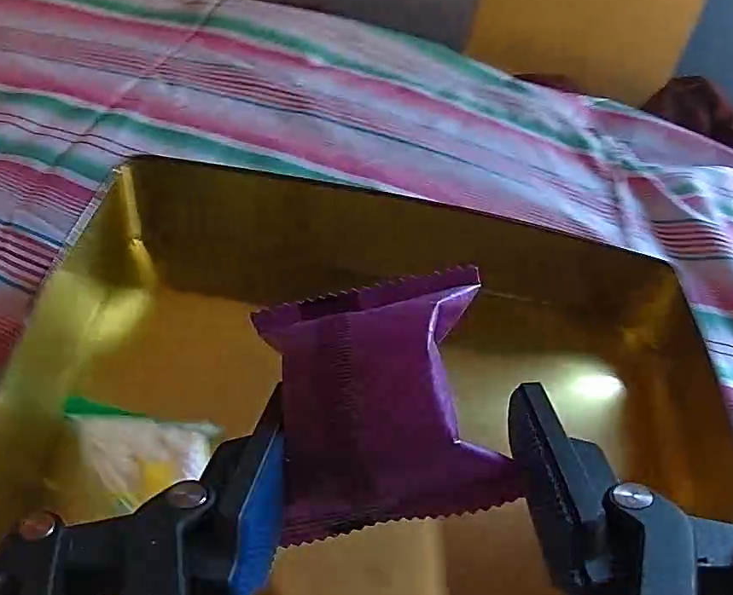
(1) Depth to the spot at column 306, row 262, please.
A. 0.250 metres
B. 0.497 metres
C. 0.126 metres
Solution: A
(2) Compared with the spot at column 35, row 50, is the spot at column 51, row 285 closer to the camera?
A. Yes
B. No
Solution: A
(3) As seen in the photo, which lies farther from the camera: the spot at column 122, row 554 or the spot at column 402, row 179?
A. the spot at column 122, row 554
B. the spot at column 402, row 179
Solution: B
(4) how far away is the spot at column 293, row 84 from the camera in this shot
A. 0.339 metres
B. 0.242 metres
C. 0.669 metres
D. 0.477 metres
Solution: A
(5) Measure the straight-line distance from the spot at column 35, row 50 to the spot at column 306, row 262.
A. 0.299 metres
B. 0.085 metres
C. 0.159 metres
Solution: A
